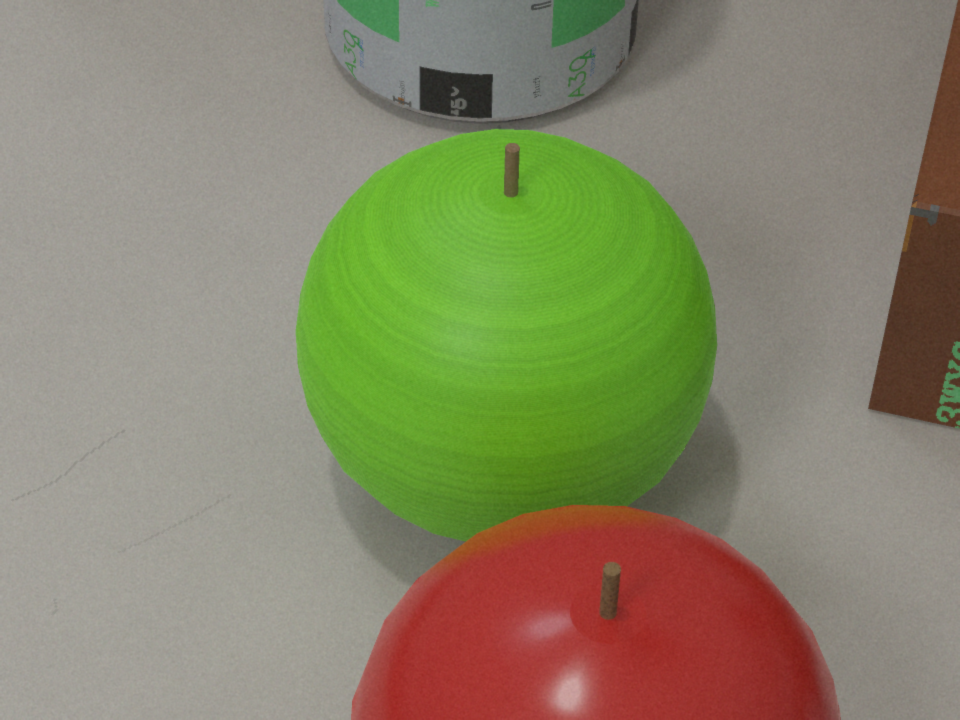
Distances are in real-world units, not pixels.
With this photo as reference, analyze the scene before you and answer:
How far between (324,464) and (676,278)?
8.7 centimetres

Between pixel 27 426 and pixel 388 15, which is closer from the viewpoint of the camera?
pixel 27 426

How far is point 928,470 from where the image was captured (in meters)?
0.425

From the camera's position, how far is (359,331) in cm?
37.0

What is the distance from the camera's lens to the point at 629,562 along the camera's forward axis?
1.048ft

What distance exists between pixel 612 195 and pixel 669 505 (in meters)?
0.071

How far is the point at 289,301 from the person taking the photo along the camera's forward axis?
455 millimetres

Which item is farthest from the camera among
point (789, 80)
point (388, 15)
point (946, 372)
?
point (789, 80)

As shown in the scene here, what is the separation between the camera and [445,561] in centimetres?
33.3

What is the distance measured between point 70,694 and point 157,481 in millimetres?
51

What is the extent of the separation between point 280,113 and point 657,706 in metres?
0.231

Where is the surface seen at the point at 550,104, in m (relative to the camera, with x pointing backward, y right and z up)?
(-0.490, 0.016, 0.058)

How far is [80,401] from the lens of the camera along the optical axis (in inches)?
17.09

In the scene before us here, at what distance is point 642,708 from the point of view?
303 mm

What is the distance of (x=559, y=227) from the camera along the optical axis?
369 millimetres

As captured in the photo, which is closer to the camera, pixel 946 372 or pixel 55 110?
pixel 946 372

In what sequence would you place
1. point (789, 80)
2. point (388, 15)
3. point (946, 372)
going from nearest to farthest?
point (946, 372) < point (388, 15) < point (789, 80)

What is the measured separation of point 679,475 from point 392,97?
0.122 m

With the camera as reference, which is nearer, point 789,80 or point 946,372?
point 946,372

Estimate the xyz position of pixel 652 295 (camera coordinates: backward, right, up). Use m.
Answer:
(-0.371, 0.030, 0.011)

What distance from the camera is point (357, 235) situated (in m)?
0.378

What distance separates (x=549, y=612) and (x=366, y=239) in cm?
9.0

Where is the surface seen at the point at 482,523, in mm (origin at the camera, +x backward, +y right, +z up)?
(-380, 0, -29)
